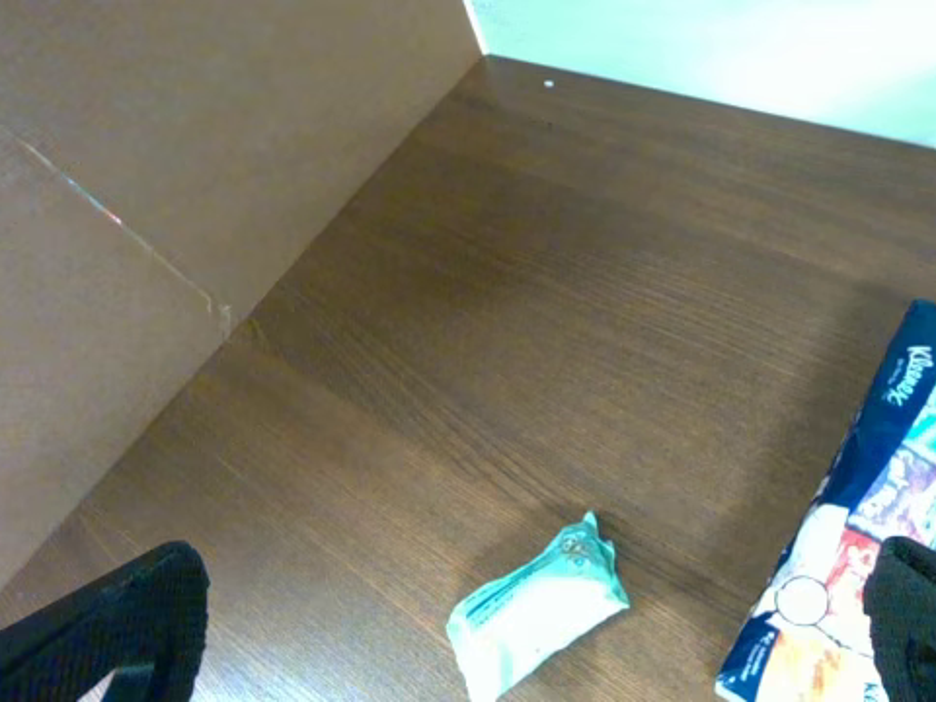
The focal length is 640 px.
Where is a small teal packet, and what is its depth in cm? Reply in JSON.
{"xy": [535, 607], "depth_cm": 36.6}
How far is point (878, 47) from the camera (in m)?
0.483
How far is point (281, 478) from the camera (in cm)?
50.7
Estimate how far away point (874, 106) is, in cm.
52.4
